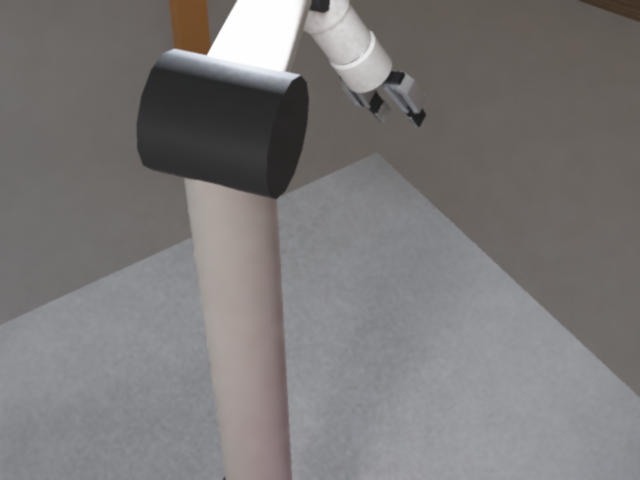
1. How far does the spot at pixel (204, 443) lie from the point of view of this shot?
about 1.39 m
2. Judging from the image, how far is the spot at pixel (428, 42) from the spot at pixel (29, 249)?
about 1.30 m
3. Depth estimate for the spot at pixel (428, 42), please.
about 3.22 m
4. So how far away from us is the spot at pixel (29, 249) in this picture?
about 2.64 m
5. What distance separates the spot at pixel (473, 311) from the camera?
about 1.54 m
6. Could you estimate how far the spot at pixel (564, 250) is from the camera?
about 2.64 m
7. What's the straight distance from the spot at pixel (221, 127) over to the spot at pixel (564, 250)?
about 2.06 m
